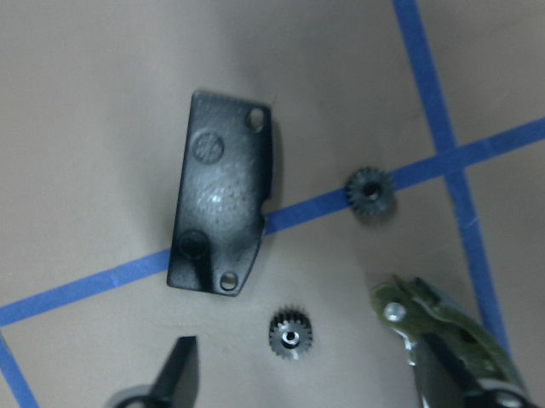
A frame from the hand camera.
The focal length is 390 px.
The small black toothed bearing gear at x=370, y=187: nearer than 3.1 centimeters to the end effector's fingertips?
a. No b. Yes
a

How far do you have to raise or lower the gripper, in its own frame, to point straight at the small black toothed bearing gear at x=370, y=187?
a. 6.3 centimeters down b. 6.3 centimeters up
b

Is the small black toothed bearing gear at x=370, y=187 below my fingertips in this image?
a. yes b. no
b

